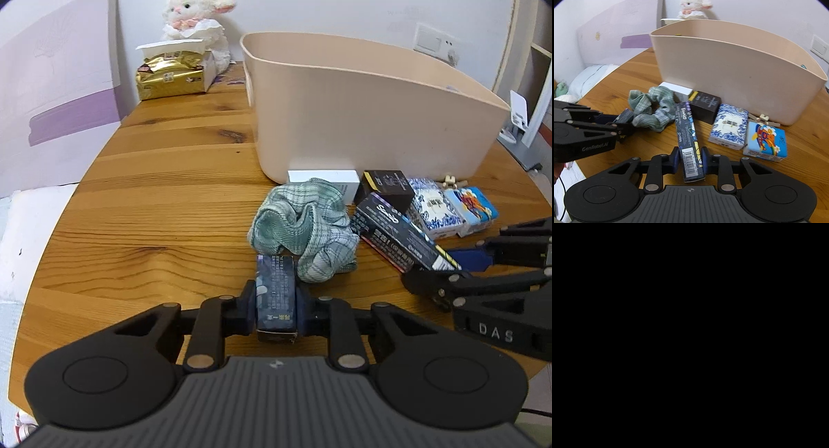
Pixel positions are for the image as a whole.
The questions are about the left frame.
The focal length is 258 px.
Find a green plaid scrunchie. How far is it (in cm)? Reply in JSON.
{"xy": [304, 227], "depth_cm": 16.6}
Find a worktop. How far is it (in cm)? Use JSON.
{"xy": [165, 206], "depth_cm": 22.4}
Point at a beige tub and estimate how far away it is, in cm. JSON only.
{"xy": [362, 117], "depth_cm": 17.1}
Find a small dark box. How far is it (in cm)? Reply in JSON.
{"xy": [276, 296], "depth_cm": 12.6}
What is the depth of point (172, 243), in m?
0.198
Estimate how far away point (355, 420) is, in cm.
3.9
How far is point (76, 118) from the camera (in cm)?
49.2
